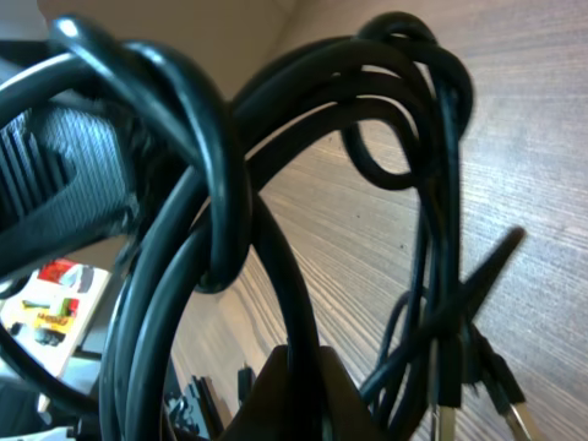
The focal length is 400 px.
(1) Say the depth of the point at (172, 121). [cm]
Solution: 6.6 centimeters
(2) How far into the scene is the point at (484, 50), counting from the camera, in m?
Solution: 0.370 meters
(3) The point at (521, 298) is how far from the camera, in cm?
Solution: 26.2 centimeters
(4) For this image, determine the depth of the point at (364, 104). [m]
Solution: 0.087 meters
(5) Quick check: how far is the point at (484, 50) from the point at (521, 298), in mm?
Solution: 242 millimeters
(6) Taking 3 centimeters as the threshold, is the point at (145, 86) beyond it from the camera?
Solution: yes
